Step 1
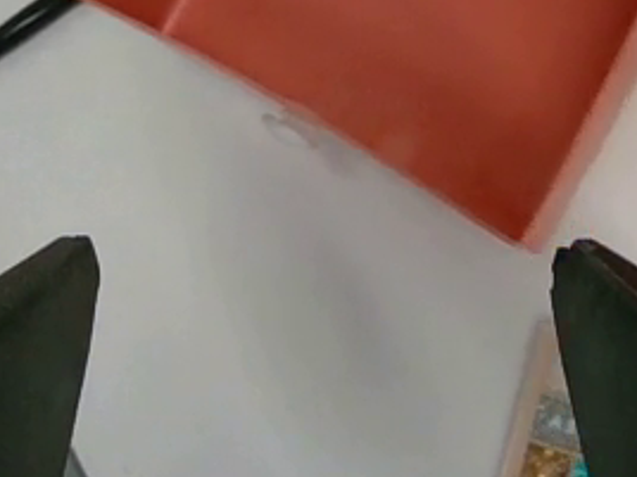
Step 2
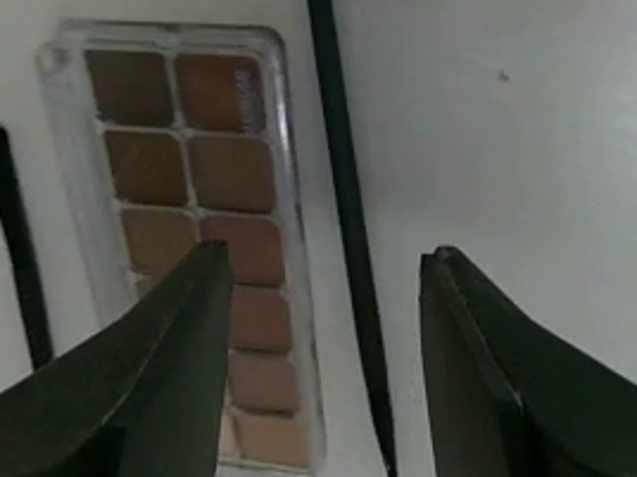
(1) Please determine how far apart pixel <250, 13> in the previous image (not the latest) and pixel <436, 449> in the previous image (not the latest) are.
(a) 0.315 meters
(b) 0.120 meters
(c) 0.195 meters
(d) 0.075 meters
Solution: (c) 0.195 meters
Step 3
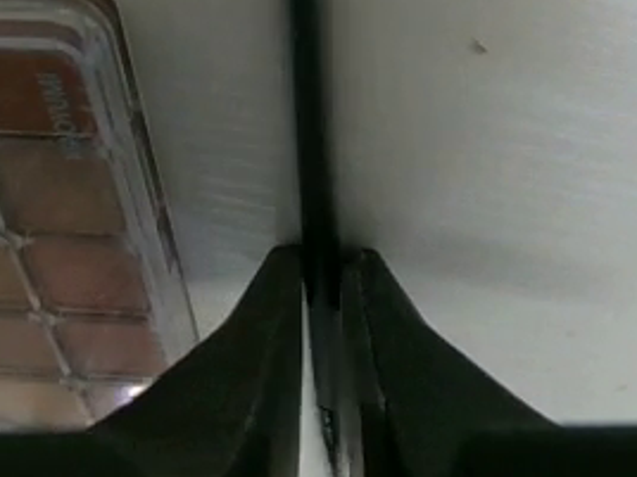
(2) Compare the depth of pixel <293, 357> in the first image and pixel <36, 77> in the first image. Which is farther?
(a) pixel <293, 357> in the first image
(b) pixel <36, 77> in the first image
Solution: (b) pixel <36, 77> in the first image
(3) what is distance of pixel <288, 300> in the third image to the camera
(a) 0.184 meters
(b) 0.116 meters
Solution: (b) 0.116 meters
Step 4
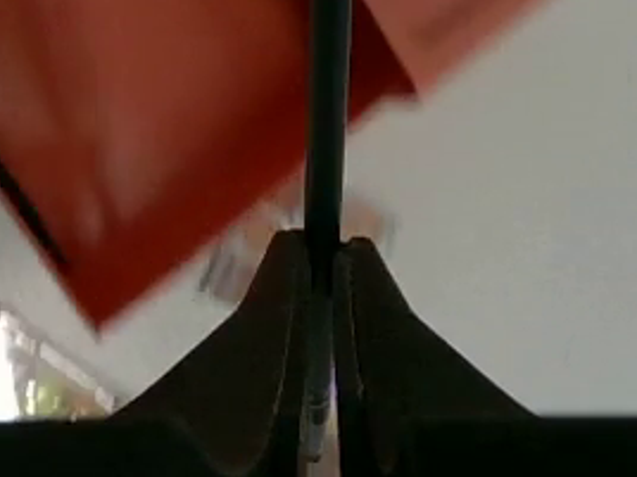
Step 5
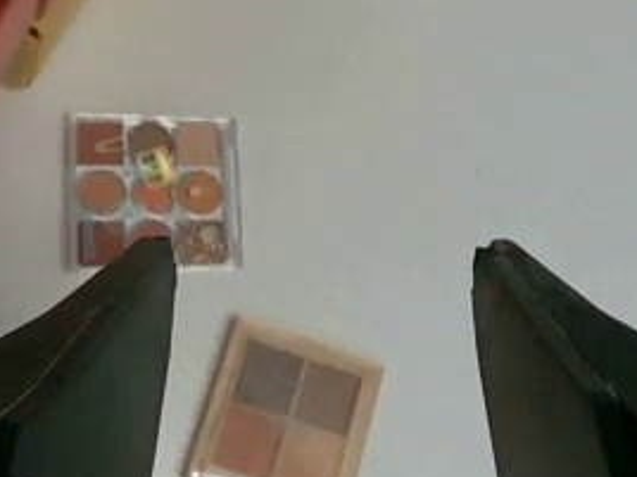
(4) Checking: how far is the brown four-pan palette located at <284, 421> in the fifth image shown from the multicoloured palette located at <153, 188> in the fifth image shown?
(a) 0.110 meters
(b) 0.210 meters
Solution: (a) 0.110 meters
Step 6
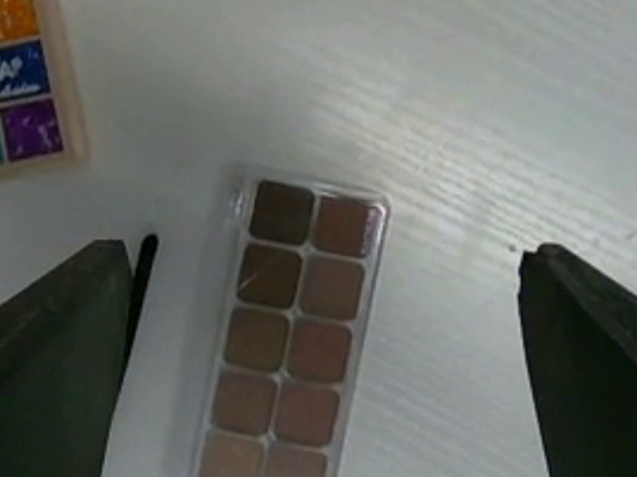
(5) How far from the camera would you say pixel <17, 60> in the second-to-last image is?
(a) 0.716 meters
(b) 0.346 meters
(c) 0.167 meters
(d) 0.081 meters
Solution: (b) 0.346 meters
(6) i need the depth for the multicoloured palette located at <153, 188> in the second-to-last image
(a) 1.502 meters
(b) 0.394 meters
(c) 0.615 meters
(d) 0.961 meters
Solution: (b) 0.394 meters
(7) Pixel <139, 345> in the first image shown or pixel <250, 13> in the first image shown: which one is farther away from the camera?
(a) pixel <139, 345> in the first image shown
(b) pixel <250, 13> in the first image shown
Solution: (a) pixel <139, 345> in the first image shown
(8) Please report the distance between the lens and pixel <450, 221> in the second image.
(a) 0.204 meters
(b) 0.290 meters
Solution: (a) 0.204 meters
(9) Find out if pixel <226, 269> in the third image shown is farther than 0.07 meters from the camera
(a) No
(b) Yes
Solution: (b) Yes
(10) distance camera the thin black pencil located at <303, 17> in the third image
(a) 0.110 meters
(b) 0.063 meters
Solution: (a) 0.110 meters
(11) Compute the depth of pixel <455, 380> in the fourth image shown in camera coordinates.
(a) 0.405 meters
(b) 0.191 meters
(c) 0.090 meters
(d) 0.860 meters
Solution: (c) 0.090 meters
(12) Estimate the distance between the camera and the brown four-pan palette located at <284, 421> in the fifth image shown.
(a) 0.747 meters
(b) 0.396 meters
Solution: (b) 0.396 meters
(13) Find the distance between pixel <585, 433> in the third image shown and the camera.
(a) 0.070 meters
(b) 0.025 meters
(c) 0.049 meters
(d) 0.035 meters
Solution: (d) 0.035 meters
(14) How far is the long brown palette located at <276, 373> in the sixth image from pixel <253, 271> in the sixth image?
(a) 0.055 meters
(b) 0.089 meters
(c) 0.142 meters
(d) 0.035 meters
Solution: (d) 0.035 meters
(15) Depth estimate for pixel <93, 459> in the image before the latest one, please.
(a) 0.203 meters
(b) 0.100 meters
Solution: (b) 0.100 meters
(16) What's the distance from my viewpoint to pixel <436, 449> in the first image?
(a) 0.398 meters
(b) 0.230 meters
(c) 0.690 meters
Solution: (a) 0.398 meters
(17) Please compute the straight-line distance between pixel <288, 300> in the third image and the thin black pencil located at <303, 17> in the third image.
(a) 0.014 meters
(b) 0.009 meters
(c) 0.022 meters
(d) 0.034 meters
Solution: (d) 0.034 meters
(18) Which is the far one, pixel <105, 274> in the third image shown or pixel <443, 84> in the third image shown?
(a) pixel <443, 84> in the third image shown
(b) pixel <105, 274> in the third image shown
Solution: (b) pixel <105, 274> in the third image shown
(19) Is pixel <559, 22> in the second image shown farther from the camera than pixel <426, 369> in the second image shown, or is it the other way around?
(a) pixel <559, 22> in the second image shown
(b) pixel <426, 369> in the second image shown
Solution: (a) pixel <559, 22> in the second image shown
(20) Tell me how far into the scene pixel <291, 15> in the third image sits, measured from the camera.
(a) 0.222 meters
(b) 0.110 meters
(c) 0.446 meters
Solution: (b) 0.110 meters
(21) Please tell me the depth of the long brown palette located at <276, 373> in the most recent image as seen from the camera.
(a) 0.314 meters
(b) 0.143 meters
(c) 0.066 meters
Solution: (a) 0.314 meters
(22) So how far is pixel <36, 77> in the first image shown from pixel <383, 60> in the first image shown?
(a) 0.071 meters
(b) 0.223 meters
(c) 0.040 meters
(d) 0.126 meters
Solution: (b) 0.223 meters
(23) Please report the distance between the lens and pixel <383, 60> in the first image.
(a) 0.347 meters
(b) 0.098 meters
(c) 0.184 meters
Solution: (a) 0.347 meters
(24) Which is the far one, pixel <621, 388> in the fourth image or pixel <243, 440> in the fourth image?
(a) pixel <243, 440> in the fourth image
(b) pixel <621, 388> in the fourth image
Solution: (b) pixel <621, 388> in the fourth image
